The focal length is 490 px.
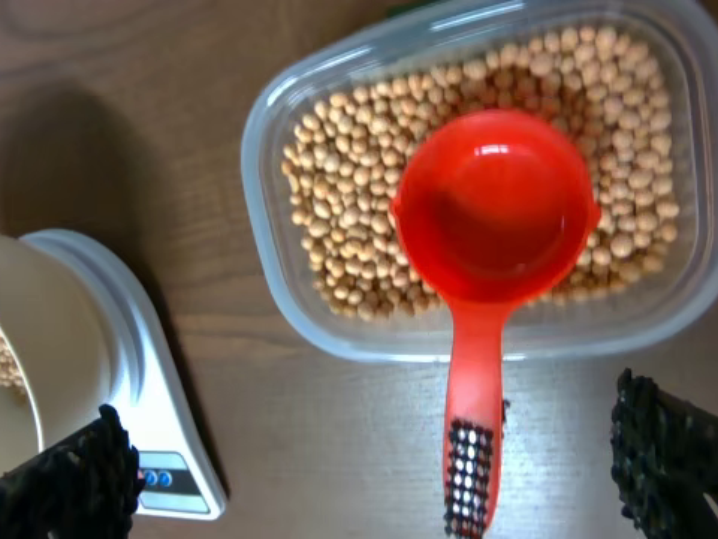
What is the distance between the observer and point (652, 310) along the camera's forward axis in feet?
0.495

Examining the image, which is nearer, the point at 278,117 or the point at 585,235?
the point at 585,235

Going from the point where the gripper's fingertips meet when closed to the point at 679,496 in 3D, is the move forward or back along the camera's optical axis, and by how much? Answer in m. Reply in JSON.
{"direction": "back", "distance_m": 0.028}

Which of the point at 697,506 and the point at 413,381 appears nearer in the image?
the point at 697,506

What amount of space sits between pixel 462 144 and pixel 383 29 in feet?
0.151

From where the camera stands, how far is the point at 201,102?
27.1cm

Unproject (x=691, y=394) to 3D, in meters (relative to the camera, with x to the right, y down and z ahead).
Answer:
(0.152, 0.057, 0.220)

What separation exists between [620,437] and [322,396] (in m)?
0.226

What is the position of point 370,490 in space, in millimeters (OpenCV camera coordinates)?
(7, 137, 302)

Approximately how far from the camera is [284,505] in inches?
13.08

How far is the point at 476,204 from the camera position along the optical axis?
0.567 feet

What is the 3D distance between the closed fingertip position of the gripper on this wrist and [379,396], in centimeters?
19.0

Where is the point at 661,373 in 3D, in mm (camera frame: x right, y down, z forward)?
(140, 48, 223)

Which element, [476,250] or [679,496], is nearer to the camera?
[679,496]

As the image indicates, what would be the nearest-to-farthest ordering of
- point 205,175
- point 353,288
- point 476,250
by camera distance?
point 476,250, point 353,288, point 205,175

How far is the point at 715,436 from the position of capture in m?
0.068

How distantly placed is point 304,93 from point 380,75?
2.8 cm

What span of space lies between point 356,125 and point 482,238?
0.213 feet

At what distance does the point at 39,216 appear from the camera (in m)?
0.343

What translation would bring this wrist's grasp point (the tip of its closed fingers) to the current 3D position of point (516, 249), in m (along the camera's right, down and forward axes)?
(0.056, -0.042, 0.076)

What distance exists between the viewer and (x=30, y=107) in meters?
0.318

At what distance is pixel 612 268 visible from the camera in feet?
0.552

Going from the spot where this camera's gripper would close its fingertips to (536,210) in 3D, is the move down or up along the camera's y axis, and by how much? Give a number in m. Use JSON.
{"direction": "up", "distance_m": 0.055}

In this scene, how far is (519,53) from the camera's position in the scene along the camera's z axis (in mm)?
164

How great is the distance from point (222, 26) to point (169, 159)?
0.271 ft

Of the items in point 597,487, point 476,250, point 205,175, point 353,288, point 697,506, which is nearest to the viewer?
point 697,506

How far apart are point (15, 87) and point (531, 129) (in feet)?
1.104
